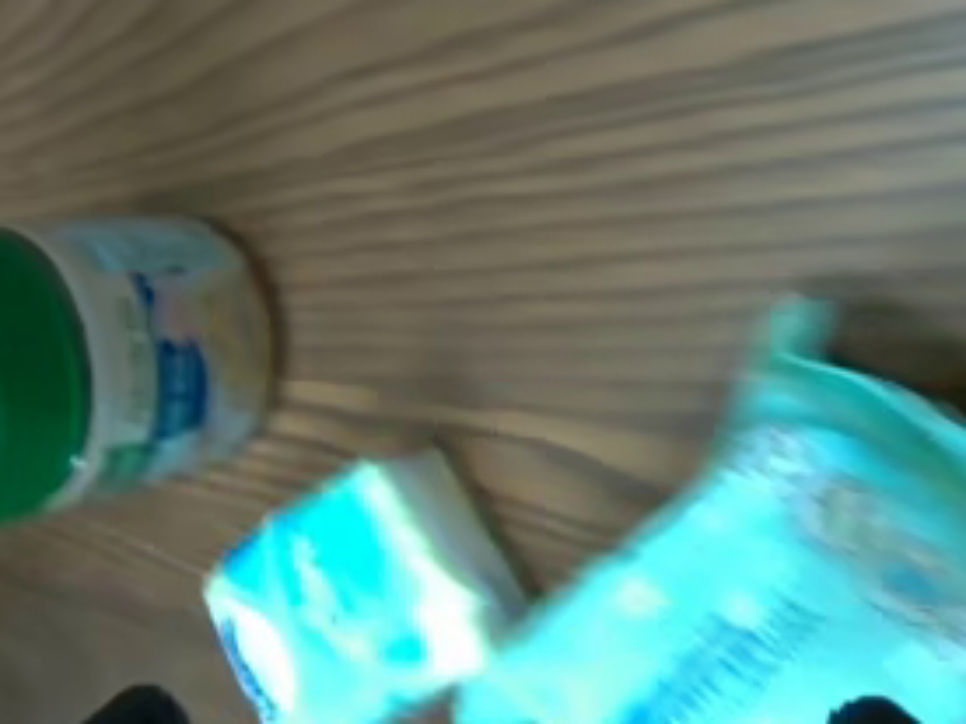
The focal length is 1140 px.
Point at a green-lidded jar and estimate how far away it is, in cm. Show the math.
Pixel: (43, 355)
Edge pixels: (33, 228), (57, 507)
Size in the image = sqrt((57 - 33)**2 + (507 - 228)**2) = 280 px
Actual size ~ 6.1 cm
Distance = focal length * actual size / size in the image = 1140 * 6.1 / 280 = 24.8 cm
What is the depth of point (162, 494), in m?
0.33
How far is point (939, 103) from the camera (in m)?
0.21
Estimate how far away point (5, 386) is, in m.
0.23
